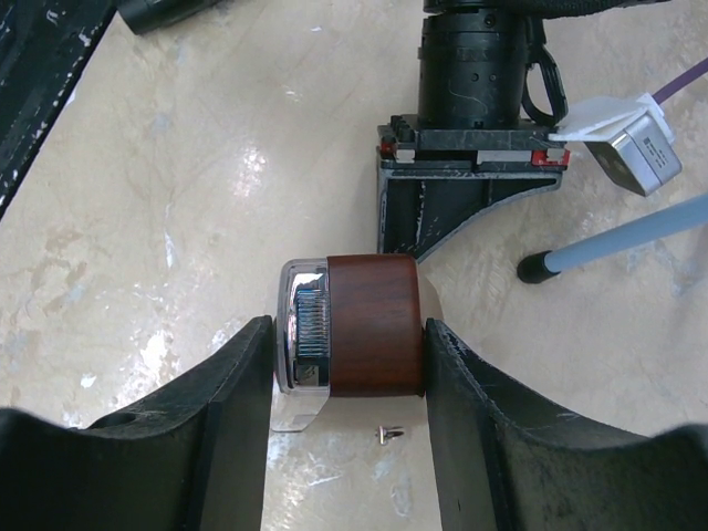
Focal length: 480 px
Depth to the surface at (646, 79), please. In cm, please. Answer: About 35.2 cm.
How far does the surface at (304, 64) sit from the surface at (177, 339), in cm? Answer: roughly 21.5 cm
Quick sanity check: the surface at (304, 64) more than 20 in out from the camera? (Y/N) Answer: N
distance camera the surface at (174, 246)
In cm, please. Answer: Roughly 33.1 cm.
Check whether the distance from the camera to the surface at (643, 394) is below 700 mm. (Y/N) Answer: Y
